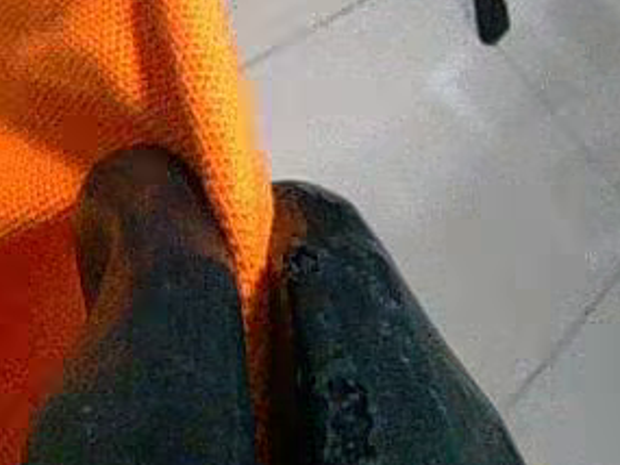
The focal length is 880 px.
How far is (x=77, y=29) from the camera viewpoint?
3.91 inches

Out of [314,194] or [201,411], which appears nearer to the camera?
[201,411]

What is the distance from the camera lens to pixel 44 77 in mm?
104

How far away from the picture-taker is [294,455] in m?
0.066

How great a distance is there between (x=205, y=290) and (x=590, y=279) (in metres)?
1.185

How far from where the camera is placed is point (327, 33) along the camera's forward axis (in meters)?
1.155

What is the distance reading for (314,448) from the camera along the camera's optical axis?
0.064 metres

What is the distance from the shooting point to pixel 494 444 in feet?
0.219

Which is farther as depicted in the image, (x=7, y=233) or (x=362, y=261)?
(x=7, y=233)

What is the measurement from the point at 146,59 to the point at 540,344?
3.533 feet

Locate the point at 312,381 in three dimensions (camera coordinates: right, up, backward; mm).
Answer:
(0, -11, -67)

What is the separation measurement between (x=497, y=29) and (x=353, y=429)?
1.272 meters

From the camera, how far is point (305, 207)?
8.3cm

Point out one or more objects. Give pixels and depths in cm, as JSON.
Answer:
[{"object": "tiled floor", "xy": [581, 174], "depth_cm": 126.2}]

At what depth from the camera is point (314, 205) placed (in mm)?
83

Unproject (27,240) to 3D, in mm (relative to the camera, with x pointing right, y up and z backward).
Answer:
(-39, -1, -116)

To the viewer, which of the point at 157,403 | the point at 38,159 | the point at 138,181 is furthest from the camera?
the point at 38,159
